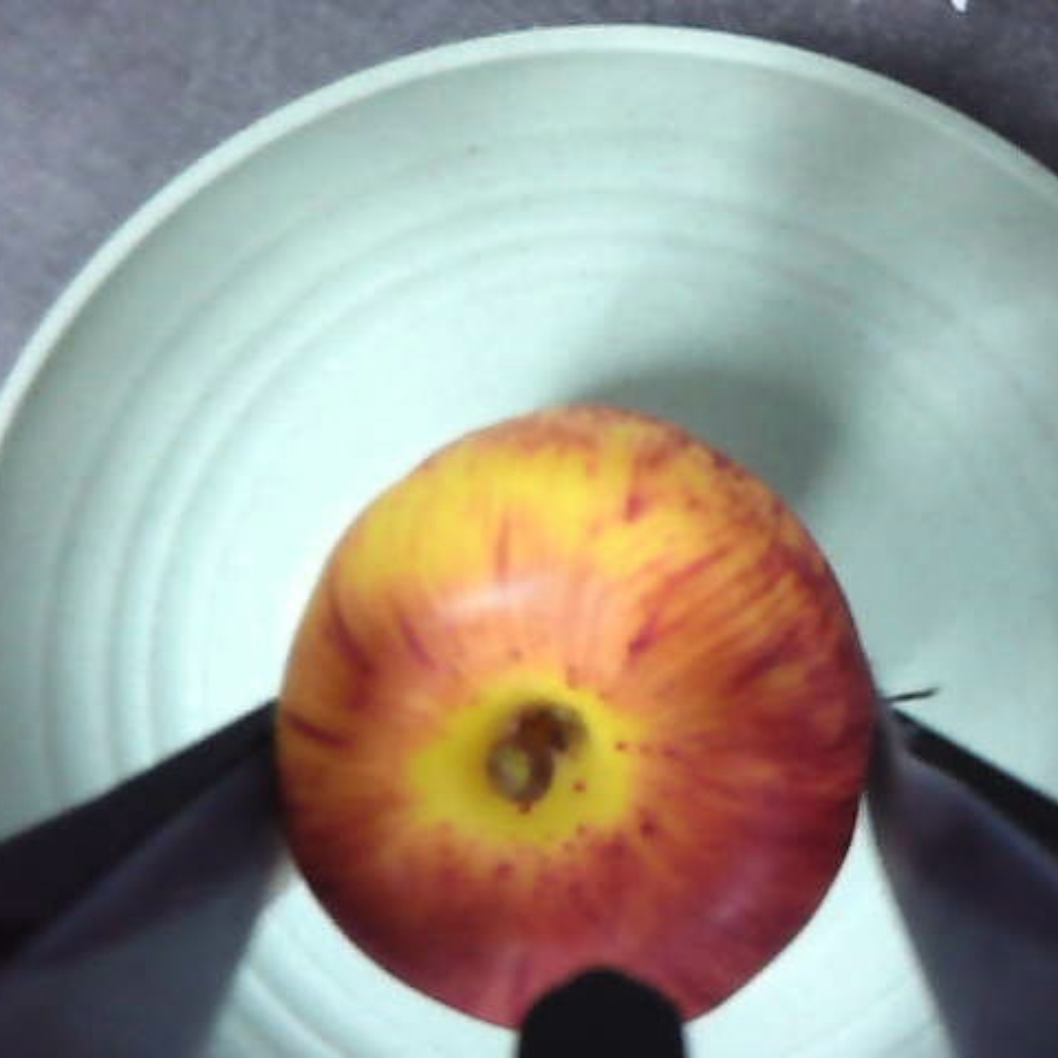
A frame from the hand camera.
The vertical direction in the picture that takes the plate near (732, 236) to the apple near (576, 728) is down.
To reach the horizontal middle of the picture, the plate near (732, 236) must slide left.
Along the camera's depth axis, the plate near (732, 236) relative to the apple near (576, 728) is farther.
